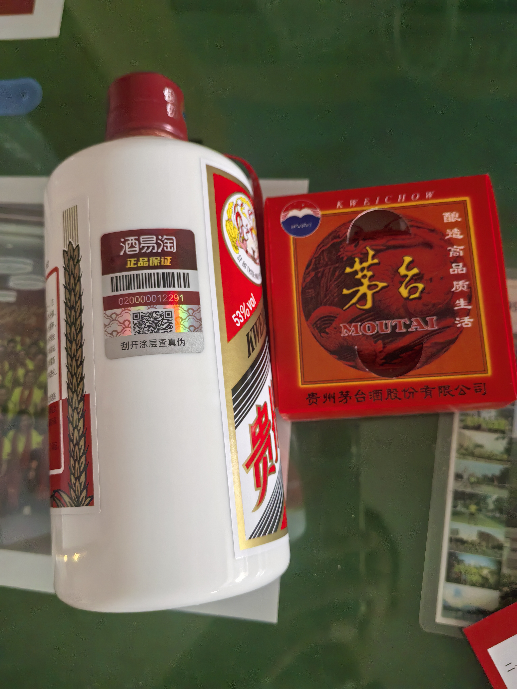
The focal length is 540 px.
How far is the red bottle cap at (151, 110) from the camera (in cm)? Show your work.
Opposite edges: (109, 106), (183, 106)
Actual span ~ 3.0 cm
Span in the image = 183 - 109 = 74 px
Distance from the camera = focal length * actual span / span in the image = 540 * 3.0 / 74 = 21.9 cm
